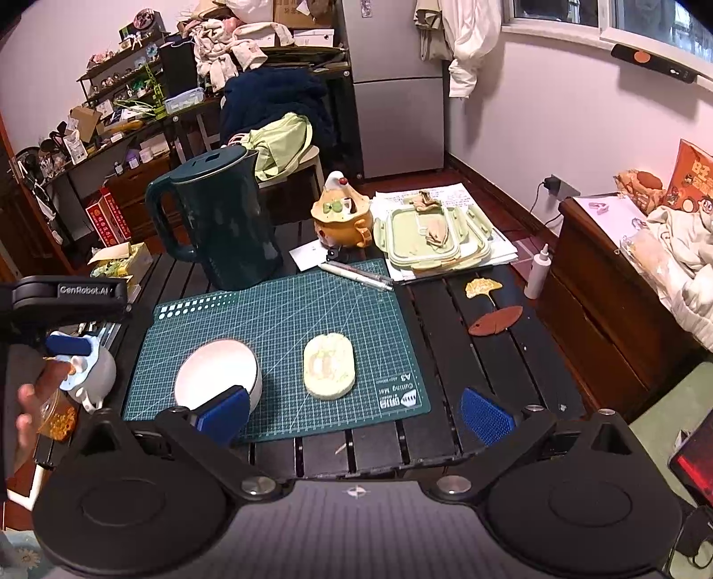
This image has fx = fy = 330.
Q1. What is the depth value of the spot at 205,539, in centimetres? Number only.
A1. 4.0

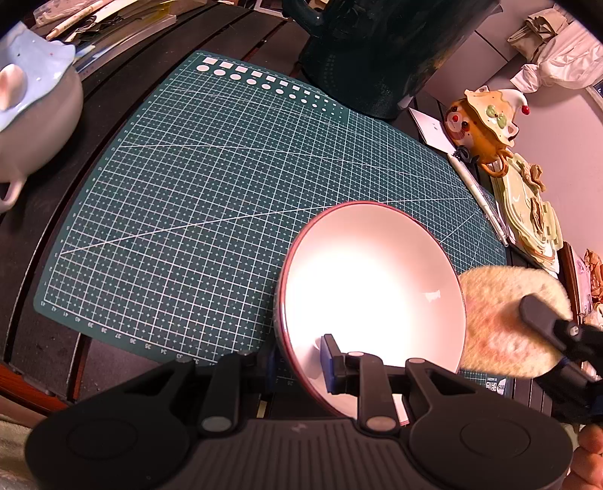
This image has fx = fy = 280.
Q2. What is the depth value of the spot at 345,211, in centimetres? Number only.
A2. 14.2

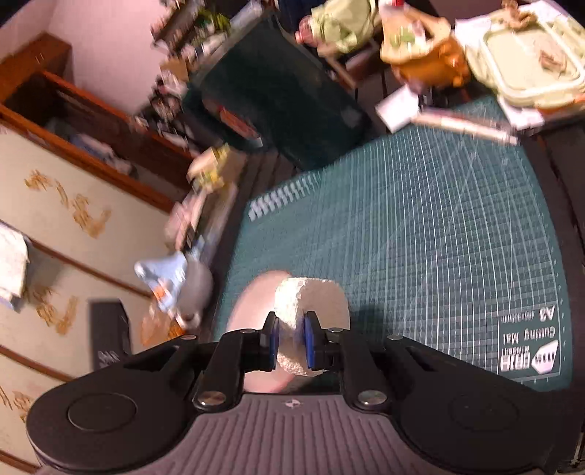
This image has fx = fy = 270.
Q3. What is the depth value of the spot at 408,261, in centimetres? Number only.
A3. 23.0

